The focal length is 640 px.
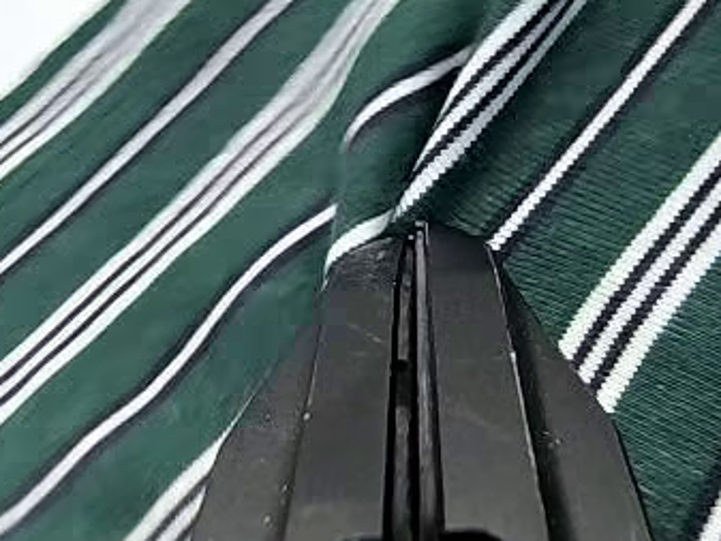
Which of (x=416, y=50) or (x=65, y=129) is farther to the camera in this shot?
(x=65, y=129)

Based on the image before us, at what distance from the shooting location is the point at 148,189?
0.135 m

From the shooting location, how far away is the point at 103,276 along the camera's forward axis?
0.131 meters

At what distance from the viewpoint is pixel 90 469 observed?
118 millimetres

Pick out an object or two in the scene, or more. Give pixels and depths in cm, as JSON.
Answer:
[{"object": "striped cloth", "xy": [416, 157], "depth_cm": 9.7}]

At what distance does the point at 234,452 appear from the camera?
62mm

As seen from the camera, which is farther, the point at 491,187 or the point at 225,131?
the point at 225,131

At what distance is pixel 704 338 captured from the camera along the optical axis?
0.088m

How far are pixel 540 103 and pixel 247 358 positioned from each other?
64 mm

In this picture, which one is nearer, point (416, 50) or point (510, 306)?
point (510, 306)

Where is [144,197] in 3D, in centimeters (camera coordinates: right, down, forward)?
(-4.5, -1.5, 13.4)

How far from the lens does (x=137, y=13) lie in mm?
154

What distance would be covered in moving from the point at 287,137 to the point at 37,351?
0.212 ft

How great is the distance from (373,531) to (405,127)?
63 mm

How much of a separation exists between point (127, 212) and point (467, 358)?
0.094 m

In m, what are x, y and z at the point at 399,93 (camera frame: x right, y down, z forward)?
(0.006, -0.029, 0.103)

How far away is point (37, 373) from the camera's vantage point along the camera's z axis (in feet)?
0.419

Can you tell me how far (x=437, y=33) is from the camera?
0.105 m
